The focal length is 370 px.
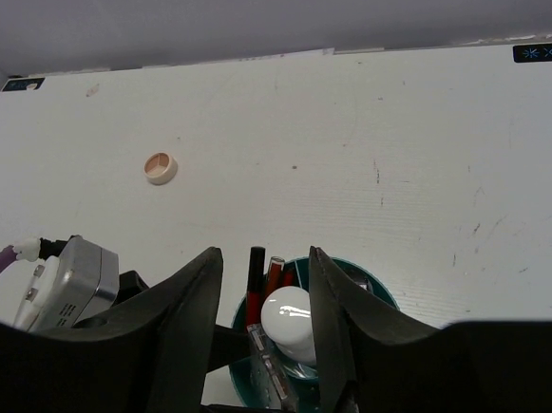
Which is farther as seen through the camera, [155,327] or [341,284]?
[341,284]

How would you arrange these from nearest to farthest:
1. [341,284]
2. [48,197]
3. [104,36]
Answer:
[341,284], [48,197], [104,36]

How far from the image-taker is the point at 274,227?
470mm

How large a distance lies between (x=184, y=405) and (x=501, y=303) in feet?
1.193

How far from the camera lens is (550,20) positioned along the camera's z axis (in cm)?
51.3

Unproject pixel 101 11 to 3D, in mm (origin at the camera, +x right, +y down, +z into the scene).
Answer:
(-308, -343, 661)

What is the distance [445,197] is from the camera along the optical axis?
42.8 cm

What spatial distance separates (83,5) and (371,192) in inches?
23.61

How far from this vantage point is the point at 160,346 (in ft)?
0.245

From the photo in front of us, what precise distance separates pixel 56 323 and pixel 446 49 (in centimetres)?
58.0

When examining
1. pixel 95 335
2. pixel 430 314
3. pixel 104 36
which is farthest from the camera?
pixel 104 36

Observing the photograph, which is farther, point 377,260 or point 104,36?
point 104,36

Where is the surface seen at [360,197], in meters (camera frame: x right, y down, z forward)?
(0.104, -0.010, 0.458)

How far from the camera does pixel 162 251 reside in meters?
0.498

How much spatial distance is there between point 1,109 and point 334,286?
0.932 metres

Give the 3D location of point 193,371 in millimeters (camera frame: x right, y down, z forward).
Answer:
(-23, 46, 103)

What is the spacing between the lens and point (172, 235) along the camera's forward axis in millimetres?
506

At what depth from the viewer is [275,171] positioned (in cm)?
51.3

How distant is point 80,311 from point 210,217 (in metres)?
0.342

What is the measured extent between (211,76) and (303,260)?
437 millimetres

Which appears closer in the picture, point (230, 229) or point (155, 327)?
point (155, 327)

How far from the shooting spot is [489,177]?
0.426 meters

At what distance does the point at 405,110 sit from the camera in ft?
1.654
